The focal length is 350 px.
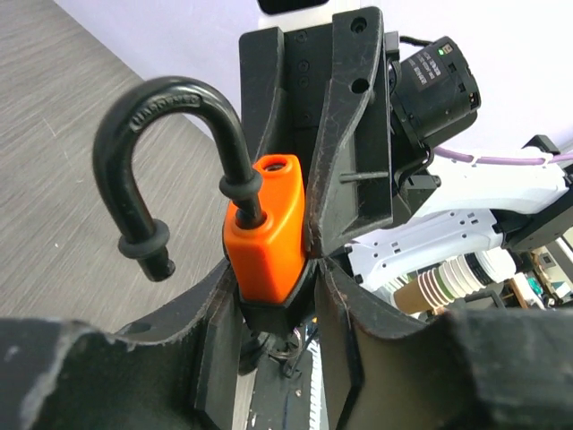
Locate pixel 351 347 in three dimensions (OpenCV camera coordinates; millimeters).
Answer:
(14, 28, 74)

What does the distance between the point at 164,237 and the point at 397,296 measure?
0.887 metres

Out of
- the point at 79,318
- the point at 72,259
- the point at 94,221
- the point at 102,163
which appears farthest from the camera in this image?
the point at 94,221

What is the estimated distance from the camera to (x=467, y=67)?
22.2 cm

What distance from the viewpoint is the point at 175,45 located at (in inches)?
24.67

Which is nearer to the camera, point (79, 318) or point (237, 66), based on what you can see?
point (79, 318)

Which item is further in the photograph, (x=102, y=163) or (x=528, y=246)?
(x=528, y=246)

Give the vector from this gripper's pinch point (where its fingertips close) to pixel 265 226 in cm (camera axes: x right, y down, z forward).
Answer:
(-0.2, -1.6, -5.8)

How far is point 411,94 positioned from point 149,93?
21.3 centimetres

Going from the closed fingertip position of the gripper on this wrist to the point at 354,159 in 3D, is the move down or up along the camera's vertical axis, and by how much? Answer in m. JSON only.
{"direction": "up", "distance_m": 0.046}

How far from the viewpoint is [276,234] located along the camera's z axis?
91 mm

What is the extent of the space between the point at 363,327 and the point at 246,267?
0.039 m

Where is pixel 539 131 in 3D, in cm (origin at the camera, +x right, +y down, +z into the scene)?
(48.4, -16.4, 66.7)

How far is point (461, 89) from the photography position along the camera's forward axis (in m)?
0.228

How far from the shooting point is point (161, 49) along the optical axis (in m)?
0.632

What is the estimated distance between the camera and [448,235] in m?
0.455

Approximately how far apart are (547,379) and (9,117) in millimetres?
523

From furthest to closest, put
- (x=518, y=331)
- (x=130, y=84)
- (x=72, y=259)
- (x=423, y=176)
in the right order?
(x=130, y=84) > (x=72, y=259) > (x=423, y=176) > (x=518, y=331)

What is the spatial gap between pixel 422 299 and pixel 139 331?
0.862 m

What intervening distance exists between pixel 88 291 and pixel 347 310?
0.365 meters

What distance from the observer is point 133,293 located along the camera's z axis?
40.4 cm

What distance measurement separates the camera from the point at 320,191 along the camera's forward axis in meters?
0.118

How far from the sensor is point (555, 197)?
37.3 centimetres

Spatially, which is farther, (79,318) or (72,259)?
(72,259)

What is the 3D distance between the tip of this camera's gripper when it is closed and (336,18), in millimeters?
113

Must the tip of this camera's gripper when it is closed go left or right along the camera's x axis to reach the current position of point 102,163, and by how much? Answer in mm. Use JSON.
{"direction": "left", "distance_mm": 28}

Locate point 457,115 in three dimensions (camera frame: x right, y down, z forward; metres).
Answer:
(0.117, -0.070, 0.239)
